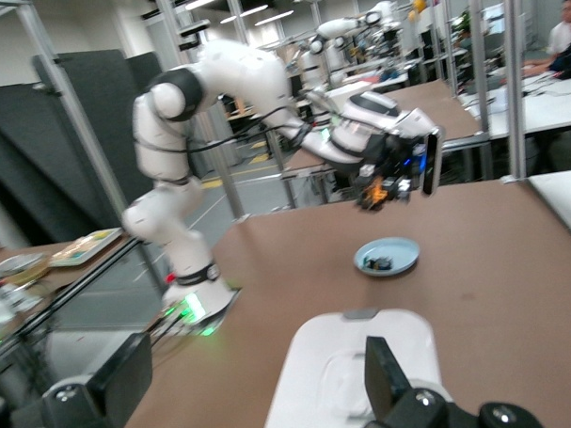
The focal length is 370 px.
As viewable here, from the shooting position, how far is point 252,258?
1347 mm

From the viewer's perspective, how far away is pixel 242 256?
1.38m

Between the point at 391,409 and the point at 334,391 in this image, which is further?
the point at 334,391

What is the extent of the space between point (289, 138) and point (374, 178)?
7.95 inches

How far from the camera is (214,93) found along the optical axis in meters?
0.80

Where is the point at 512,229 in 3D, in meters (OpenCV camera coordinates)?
(0.651, 0.043, 1.037)

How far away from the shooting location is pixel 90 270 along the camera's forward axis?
143.4 centimetres

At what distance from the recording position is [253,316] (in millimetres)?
1017

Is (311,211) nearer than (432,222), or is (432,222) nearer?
(432,222)

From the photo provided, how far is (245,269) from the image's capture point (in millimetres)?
1278

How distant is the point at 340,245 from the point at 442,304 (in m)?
0.45

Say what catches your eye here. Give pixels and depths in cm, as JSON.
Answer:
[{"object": "box", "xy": [344, 365], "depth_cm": 76.1}]

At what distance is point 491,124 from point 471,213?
1.04 meters

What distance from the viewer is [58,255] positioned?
162.1 centimetres

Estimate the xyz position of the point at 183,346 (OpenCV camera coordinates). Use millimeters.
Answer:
(-274, 358, 983)

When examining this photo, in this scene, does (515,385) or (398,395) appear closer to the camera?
(398,395)

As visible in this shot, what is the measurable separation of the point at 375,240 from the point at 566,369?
2.078 ft

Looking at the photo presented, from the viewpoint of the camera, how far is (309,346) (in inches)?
33.08
